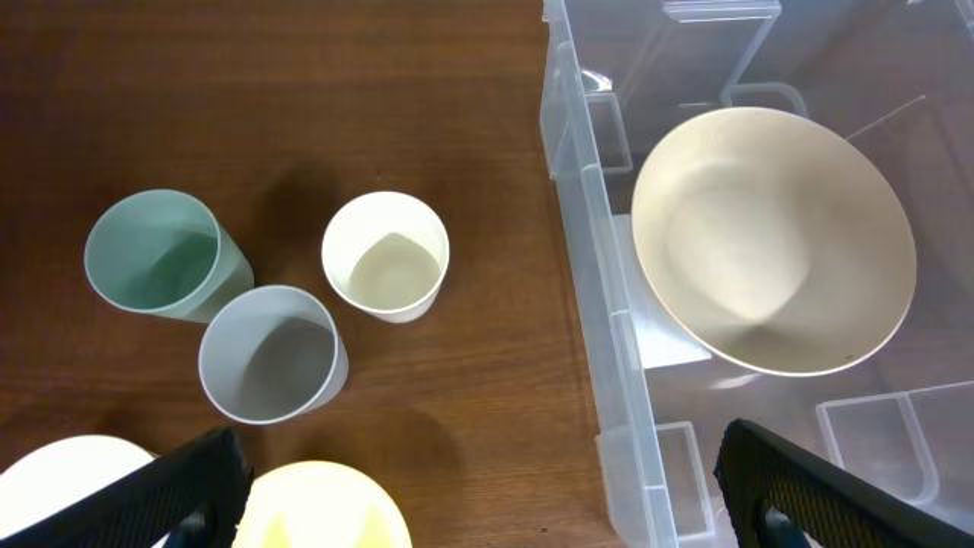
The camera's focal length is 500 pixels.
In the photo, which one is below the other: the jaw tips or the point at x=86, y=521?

the point at x=86, y=521

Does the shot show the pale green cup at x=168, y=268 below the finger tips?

no

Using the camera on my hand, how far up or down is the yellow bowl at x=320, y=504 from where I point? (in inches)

8.1 down

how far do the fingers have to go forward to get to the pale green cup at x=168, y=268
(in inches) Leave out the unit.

9.6

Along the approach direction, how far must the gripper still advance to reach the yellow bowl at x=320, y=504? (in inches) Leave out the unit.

6.0

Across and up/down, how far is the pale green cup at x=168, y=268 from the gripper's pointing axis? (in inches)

9.0 left, 3.0 down

